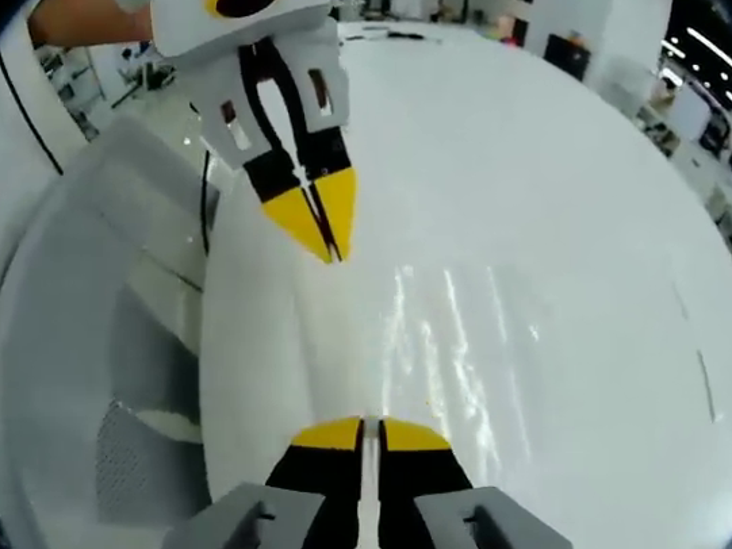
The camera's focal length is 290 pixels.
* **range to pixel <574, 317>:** 21.4 centimeters.
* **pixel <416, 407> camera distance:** 18.2 centimeters.
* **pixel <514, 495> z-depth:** 13.9 centimeters.
